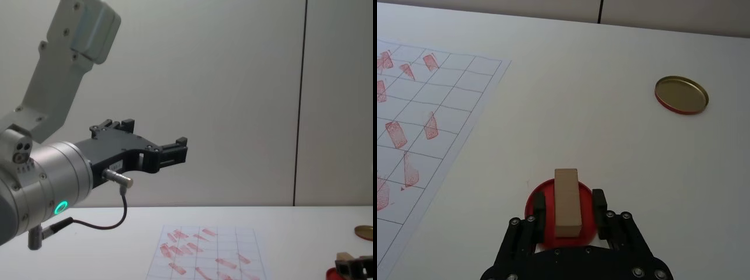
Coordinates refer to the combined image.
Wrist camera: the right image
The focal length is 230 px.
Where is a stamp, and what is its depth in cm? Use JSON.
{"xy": [567, 205], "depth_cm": 15.9}
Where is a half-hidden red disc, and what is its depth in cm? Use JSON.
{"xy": [586, 194], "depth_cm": 20.7}
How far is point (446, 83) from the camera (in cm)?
28.8
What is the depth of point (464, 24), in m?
0.36
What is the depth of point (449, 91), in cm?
28.1
